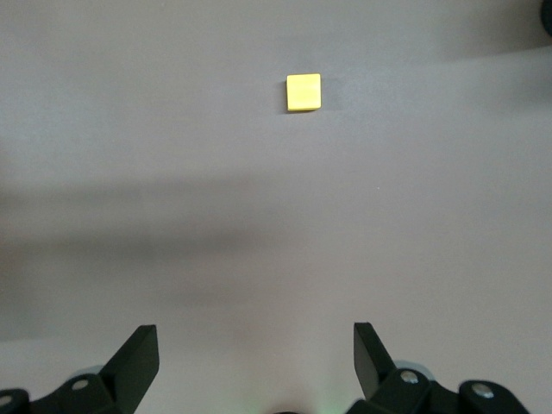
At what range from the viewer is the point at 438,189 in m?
0.575

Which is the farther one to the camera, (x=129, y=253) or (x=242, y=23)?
(x=129, y=253)

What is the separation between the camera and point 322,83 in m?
0.540

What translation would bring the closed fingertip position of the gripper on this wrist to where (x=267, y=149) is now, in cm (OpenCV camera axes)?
(-0.7, -15.9, 40.2)

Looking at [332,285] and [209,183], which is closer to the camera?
[209,183]

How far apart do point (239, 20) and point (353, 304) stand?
529mm

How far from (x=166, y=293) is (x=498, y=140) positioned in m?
0.646

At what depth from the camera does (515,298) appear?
61.8 cm

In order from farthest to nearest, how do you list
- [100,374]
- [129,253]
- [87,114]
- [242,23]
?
[129,253]
[87,114]
[242,23]
[100,374]

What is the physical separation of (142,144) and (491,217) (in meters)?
0.620

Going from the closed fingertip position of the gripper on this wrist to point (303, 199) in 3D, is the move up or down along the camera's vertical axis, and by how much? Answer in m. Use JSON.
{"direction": "up", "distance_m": 0.075}

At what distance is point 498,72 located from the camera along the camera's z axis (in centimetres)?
53.1

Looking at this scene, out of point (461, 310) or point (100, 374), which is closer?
point (100, 374)

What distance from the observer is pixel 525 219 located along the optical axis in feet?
1.915

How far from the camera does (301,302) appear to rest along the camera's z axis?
24.68 inches

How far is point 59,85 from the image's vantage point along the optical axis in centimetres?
54.7

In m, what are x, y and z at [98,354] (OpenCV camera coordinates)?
(-0.358, 0.292, 0.659)

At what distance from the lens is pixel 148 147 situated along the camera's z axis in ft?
1.861

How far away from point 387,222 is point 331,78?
10.43 inches

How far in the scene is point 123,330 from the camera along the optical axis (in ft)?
2.122

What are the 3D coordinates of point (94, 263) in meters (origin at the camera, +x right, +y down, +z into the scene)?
(-0.342, 0.103, 0.616)

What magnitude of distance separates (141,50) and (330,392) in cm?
72.1

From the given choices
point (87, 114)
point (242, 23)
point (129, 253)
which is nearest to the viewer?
point (242, 23)

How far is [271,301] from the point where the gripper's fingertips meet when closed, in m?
0.478

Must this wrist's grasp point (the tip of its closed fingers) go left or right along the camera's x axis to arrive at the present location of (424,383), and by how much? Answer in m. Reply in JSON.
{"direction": "right", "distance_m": 0.055}

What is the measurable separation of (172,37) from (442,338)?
2.372 feet

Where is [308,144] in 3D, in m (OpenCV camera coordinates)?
(0.051, -0.108, 0.562)
